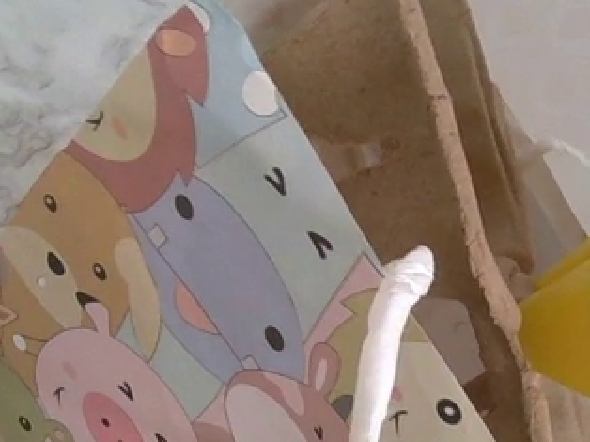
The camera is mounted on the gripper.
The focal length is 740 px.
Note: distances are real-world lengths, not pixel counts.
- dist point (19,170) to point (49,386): 26 cm
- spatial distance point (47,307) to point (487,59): 50 cm
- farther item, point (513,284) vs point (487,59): Point (487,59)
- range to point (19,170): 45 cm
